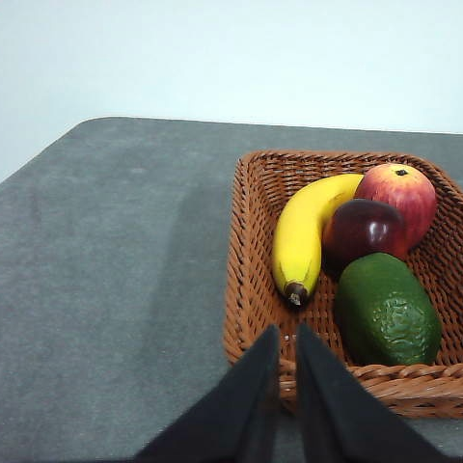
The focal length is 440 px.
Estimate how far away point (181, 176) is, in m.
0.53
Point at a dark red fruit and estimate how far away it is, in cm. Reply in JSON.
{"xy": [364, 231], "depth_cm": 31.2}
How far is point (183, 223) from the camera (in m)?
0.43
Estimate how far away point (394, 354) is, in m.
0.24
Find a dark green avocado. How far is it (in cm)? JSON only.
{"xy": [387, 311], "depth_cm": 24.5}
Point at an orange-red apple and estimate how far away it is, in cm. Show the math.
Location: (401, 194)
Edge pixels: (372, 167), (428, 229)
Size in pixels = sqrt((428 - 372)^2 + (229 - 167)^2) = 84 px
True size ≈ 6.9 cm
Depth = focal length * true size / size in pixels = 440 * 6.9 / 84 = 36.1 cm
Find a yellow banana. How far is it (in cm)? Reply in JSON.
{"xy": [305, 231], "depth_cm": 33.1}
